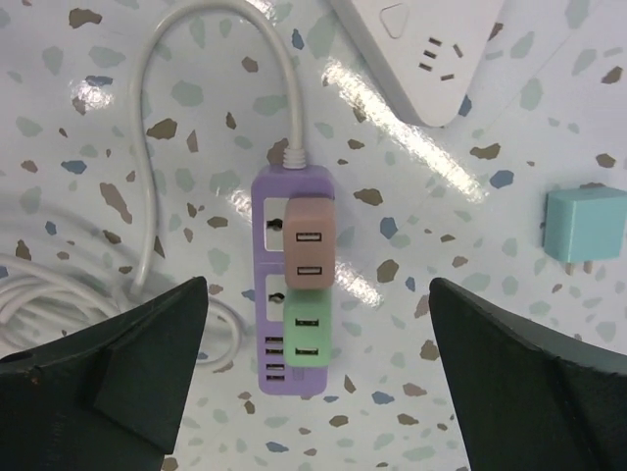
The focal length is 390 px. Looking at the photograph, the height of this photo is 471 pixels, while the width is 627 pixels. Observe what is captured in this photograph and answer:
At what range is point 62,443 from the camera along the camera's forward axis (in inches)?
2.70

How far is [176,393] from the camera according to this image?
0.118 metres

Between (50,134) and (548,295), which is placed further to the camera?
(548,295)

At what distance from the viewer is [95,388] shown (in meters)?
0.077

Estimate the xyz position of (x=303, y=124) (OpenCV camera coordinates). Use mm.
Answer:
(-11, -74, 243)

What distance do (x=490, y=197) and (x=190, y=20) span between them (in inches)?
8.60

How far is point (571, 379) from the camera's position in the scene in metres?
0.065

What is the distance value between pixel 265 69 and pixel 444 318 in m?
0.181

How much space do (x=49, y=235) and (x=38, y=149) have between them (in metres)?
0.058

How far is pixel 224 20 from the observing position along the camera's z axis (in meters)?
0.223

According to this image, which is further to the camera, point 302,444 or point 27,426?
point 302,444

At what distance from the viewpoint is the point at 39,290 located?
26.8cm

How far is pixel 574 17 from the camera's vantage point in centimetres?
22.4

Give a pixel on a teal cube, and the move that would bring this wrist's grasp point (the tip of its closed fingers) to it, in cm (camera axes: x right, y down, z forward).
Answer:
(587, 224), offset (16.8, -2.9, 8.9)

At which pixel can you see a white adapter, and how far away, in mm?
(421, 49), 197 mm

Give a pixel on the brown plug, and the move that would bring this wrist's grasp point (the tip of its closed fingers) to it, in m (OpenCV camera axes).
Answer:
(309, 243), offset (-0.005, -0.017, 0.040)

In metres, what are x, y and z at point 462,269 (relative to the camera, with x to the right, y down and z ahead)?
(0.102, 0.020, 0.277)

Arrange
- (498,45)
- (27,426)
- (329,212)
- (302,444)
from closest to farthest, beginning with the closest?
(27,426) → (329,212) → (498,45) → (302,444)

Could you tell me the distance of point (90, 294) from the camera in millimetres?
267

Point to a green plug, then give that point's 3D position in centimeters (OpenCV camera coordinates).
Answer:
[312,335], at (-0.5, 5.0, 20.6)

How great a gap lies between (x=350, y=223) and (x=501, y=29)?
0.147 m
